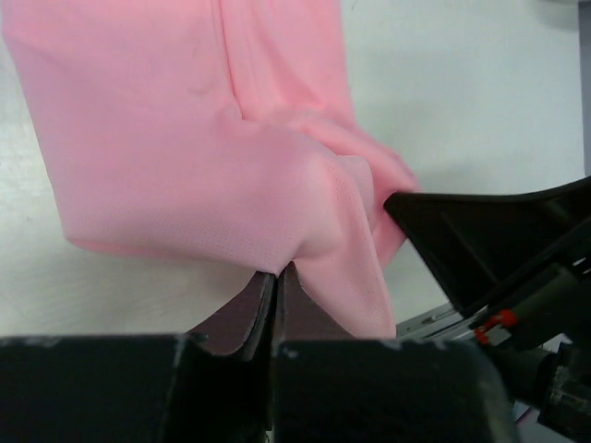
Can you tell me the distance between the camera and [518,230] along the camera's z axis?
0.566 ft

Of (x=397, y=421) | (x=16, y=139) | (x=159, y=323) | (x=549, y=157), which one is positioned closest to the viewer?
(x=397, y=421)

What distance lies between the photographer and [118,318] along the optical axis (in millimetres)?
235

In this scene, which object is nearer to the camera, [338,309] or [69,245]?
[338,309]

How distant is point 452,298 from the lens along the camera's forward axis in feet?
0.617

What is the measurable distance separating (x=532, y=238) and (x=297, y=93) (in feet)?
0.622

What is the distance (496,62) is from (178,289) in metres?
0.420

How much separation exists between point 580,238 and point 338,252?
3.92 inches

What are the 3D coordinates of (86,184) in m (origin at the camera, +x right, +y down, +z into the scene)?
(-0.122, -0.024, 0.212)

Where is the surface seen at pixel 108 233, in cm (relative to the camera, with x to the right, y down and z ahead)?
(-10.9, 0.4, 21.2)

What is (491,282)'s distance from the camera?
18.0cm

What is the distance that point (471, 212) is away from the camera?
18.8 centimetres

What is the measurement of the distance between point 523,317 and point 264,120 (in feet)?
0.642

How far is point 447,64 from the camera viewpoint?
37.2 centimetres

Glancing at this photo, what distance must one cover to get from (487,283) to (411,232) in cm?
4.9

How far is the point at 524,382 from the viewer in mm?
356

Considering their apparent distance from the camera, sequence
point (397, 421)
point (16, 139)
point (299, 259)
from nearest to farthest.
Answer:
1. point (397, 421)
2. point (299, 259)
3. point (16, 139)

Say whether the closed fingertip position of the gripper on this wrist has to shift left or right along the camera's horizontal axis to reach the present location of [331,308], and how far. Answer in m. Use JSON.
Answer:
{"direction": "right", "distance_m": 0.020}

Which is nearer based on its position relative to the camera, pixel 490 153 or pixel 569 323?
pixel 569 323

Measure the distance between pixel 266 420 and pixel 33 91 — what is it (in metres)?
0.227

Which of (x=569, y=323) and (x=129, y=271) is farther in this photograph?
(x=129, y=271)

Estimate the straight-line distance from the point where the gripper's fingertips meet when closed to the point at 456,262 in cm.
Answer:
10.2

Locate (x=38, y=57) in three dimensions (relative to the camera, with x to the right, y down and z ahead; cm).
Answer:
(-14.5, -9.5, 20.4)

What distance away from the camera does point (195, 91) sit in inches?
9.54

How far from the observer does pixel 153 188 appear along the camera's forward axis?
20.6 cm

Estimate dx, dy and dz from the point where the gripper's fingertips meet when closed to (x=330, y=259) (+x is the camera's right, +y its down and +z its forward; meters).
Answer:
(0.020, -0.003, 0.001)

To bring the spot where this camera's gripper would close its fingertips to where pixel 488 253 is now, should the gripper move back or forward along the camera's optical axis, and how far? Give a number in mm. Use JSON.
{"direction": "forward", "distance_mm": 33}
